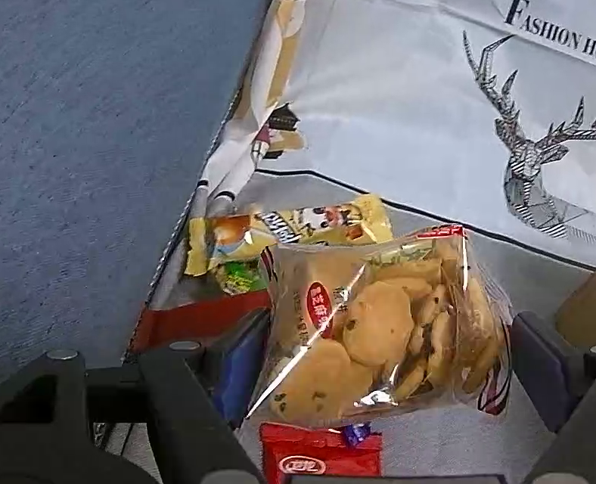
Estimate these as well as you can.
Prompt: Quick one: depth of the spot at pixel [343, 116]?
[1] 82.5cm [2] 49.3cm [3] 138.0cm
Response: 2

Prompt: From this vantage point, how far off is the spot at pixel [284, 272]?
[1] 14.1cm [2] 5.6cm [3] 8.9cm
Response: 1

Prompt: The spot at pixel [262, 190] is how far from the camera?
[1] 21.8cm [2] 11.5cm [3] 41.5cm [4] 78.9cm
Response: 3

